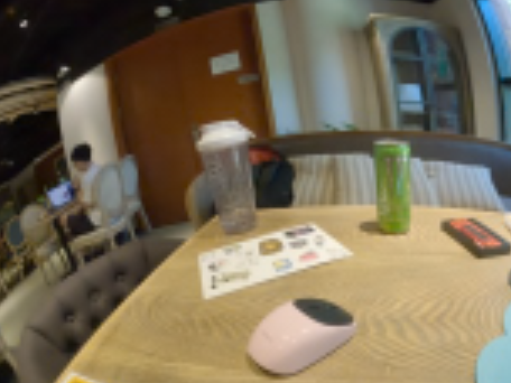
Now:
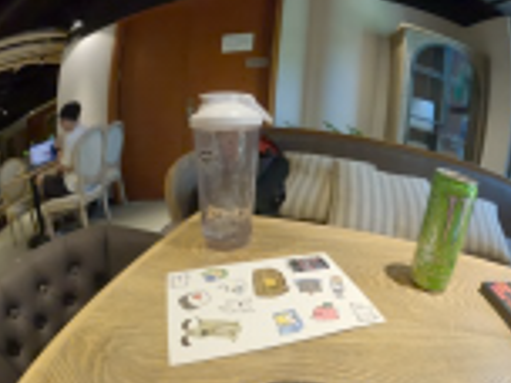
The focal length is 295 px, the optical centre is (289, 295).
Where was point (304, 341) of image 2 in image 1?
[292, 273]
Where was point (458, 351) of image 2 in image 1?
[412, 266]
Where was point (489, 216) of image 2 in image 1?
[481, 179]
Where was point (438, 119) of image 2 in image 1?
[427, 99]
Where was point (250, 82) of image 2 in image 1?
[246, 98]
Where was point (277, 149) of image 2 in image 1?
[280, 156]
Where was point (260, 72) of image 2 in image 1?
[253, 87]
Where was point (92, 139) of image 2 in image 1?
[108, 175]
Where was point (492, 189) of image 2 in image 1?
[481, 154]
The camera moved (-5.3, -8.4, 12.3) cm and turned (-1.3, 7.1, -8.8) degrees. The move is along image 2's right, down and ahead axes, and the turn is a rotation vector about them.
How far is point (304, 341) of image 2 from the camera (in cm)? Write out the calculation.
Same point in image 1: (292, 273)
Lens distortion: small
Without the rotation = (292, 273) rotated by (1.3, -7.1, 8.8) degrees = (259, 264)
Parallax in y = 264 - 341 = -77 px
Pixels from centre = 264 - 295 = -31 px
Depth = (focal length · move down - pixels from centre · move ahead) / parallax = (295 · (-8.4) - (-31) · 12.3) / (-77) = (-2478 - (-381.3)) / (-77) = -2096.7 / (-77) = 27.2 cm
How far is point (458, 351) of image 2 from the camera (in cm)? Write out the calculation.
Same point in image 1: (412, 266)
Lens distortion: too large to triangulate
Depth by eye ≈ 26.4 cm
